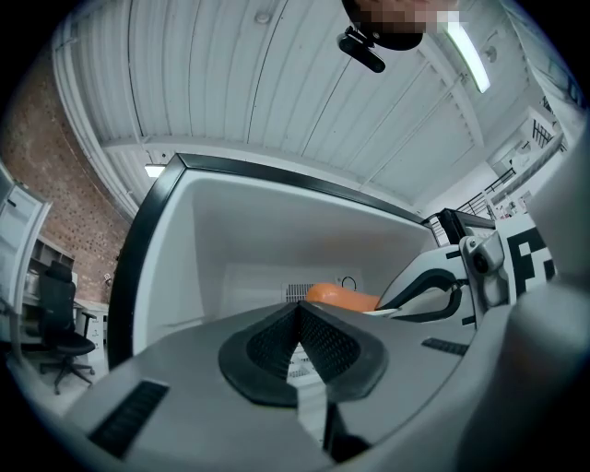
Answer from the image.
Comparing the surface at [324, 167] with the surface at [393, 182], the nearer to the camera is the surface at [324, 167].
The surface at [241, 172] has a depth from the camera of 0.11 m.
The direct distance between the surface at [233, 124] and the surface at [405, 152] works out to 2.39 m.
From the viewpoint of this photo, the surface at [401, 178] is 2.06 m away.
The direct distance between the surface at [324, 167] and the surface at [401, 178] works out to 1.51 m.
The depth of the surface at [405, 152] is 1.60 m.
